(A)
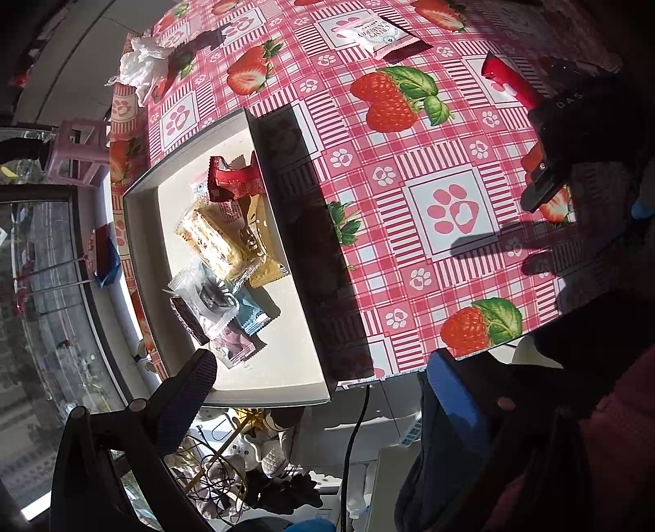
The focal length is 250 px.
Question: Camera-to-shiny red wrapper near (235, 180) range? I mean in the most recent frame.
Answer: 19.7 centimeters

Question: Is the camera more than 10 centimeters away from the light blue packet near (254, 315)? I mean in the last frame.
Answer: Yes

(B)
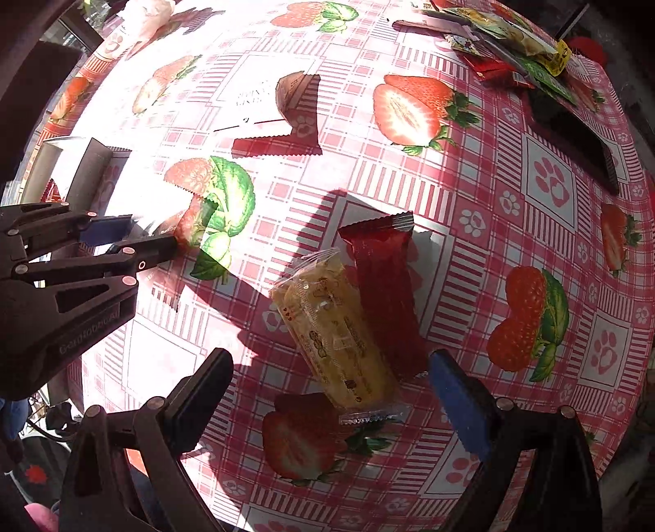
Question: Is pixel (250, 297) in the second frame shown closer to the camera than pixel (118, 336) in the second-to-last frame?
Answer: Yes

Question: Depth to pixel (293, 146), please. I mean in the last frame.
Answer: 17.2 centimeters

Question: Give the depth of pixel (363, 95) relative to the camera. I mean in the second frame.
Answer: 17.1 centimeters

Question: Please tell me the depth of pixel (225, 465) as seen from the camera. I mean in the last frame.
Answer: 16.7 centimeters

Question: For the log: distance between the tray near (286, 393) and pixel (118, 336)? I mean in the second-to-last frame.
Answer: 148.6 centimeters

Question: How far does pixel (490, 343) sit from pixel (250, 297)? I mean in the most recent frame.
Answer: 18.1 centimeters

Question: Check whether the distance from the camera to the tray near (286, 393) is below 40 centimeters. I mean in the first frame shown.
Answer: Yes

